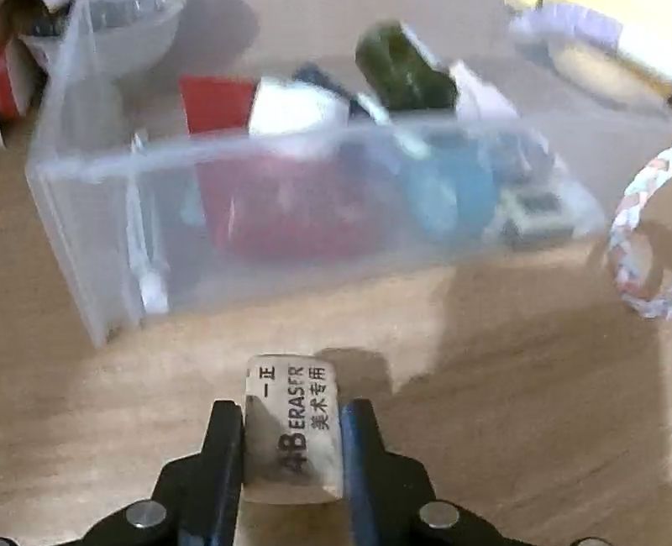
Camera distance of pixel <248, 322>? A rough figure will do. 19cm
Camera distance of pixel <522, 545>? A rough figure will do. 7cm
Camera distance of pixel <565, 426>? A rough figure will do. 17cm
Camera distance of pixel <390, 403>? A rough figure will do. 17cm
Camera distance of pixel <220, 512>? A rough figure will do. 8cm
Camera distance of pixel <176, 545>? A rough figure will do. 7cm
